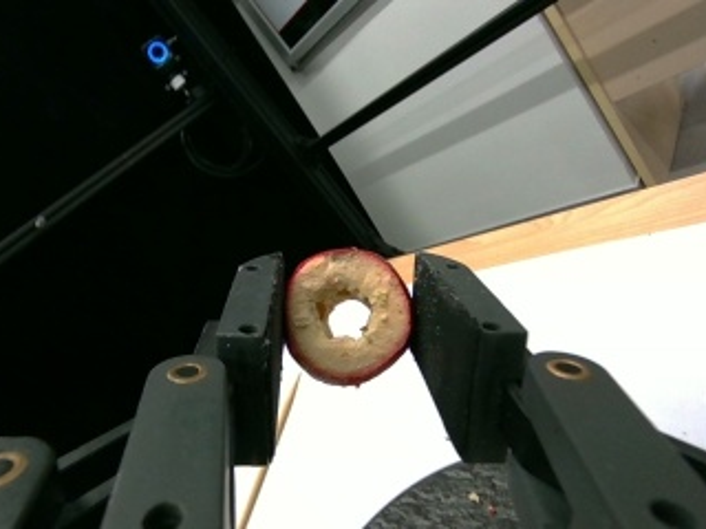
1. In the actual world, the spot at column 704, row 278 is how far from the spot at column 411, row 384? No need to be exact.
0.2 m
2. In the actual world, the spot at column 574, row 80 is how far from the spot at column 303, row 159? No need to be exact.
0.8 m
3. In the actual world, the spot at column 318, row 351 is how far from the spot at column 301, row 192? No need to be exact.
1.4 m
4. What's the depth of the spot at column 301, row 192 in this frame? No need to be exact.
1.5 m
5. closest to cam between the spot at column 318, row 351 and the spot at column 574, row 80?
the spot at column 318, row 351
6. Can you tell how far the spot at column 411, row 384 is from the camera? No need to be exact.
0.4 m
